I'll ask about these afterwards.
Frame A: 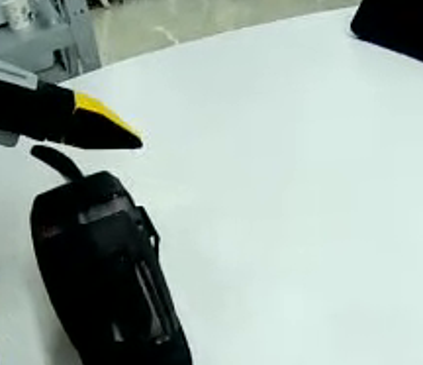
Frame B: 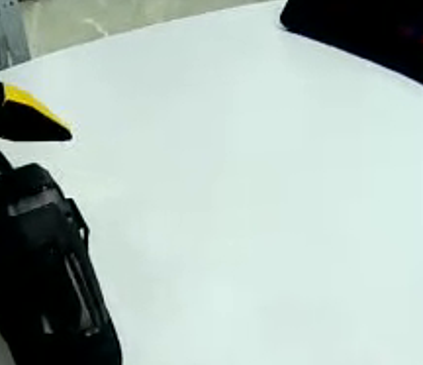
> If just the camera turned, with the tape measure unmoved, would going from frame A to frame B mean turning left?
No.
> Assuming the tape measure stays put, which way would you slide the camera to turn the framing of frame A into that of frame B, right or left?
Right.
